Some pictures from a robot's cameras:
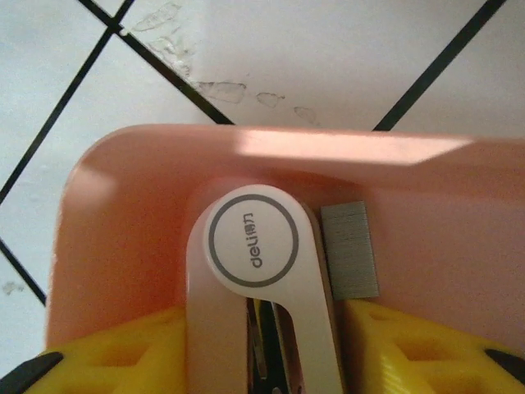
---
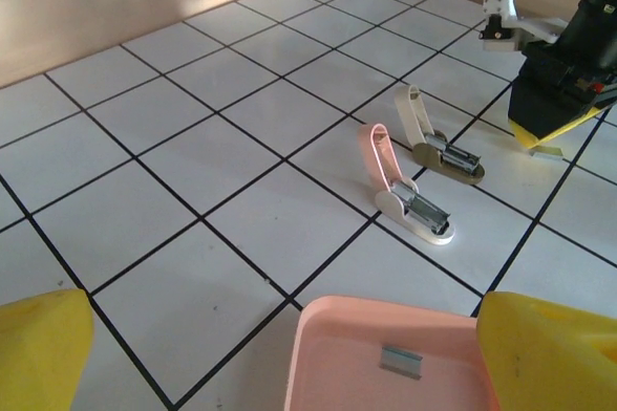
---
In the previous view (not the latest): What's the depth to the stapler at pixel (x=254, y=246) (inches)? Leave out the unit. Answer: 2.9
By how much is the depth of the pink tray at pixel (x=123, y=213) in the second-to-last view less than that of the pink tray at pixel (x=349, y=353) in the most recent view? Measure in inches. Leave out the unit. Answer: 7.3
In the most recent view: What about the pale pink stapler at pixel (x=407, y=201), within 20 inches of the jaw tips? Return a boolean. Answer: True
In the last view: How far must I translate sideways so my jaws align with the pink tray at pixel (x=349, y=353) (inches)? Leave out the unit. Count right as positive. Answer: 1.7
